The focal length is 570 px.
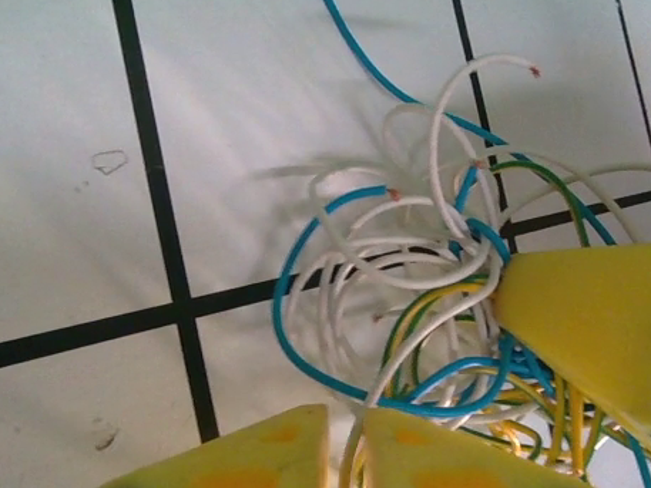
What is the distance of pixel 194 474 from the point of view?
7.0cm

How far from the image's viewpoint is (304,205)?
0.126 m

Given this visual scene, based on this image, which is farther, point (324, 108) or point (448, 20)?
point (448, 20)

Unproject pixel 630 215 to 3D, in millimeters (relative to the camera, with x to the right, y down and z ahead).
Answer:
(112, -11, 204)

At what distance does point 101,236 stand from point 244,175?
32mm

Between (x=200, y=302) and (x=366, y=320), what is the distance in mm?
41

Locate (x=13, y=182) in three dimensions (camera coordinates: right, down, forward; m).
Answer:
(-0.053, -0.010, 0.095)

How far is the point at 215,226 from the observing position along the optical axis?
0.375 feet

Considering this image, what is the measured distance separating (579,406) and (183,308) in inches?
3.25

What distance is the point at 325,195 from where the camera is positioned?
130 mm

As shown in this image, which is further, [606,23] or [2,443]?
[606,23]

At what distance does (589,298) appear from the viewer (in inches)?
4.00

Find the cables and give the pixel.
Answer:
[453, 241]

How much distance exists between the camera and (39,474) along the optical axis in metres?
0.092

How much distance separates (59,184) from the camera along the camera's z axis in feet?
0.325

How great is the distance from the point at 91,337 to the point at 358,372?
5.7cm

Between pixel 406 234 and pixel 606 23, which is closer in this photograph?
pixel 406 234

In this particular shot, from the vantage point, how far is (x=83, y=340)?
98 mm
